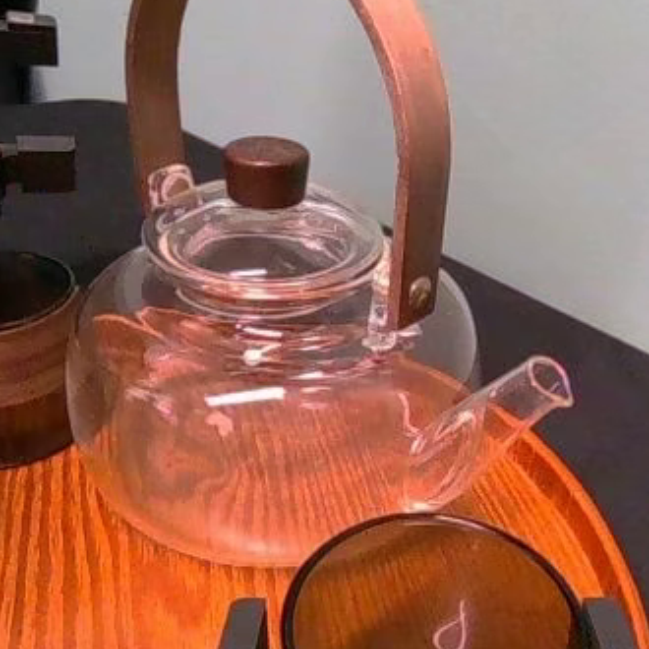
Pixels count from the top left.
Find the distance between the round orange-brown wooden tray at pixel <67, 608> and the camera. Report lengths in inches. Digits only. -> 9.3
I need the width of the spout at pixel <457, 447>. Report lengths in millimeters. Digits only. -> 19
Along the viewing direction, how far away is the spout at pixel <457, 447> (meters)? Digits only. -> 0.228
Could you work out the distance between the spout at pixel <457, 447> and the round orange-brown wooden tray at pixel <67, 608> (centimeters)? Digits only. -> 12.9
